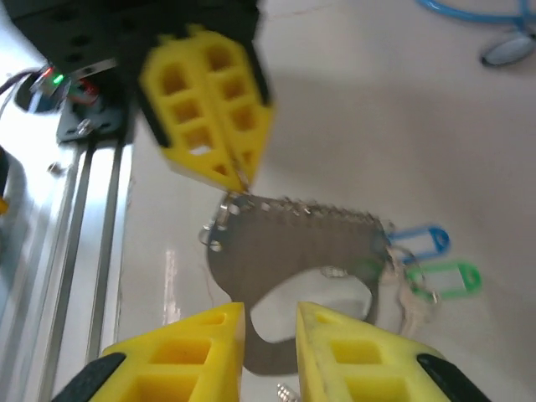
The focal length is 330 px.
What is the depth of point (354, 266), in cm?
18.3
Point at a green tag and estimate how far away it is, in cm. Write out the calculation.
Position in the image: (455, 280)
Endpoints: (420, 283), (480, 276)
Apparent size = sqrt((480 - 420)**2 + (283 - 276)**2) = 60 px
Actual size ~ 4.0 cm
Depth = focal length * actual size / apparent size = 330 * 4.0 / 60 = 22.0 cm
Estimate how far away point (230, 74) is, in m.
0.13
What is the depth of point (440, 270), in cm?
22.5
